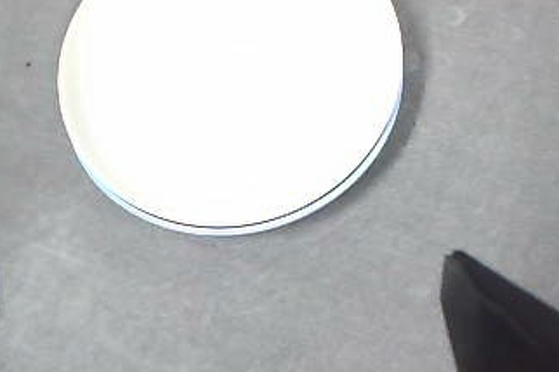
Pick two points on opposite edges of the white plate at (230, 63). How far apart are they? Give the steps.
Real size: about 20.5 cm
Opposite edges: (59, 74), (401, 74)
Size in pixels = 401 - 59 = 342 px
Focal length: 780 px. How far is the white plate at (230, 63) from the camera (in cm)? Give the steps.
Depth = focal length * real size / size in pixels = 780 * 20.5 / 342 = 46.8 cm
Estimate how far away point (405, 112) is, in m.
0.456
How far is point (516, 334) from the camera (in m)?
0.096
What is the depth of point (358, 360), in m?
0.389
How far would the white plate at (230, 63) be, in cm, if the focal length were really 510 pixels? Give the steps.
Depth = focal length * real size / size in pixels = 510 * 20.5 / 342 = 30.6 cm
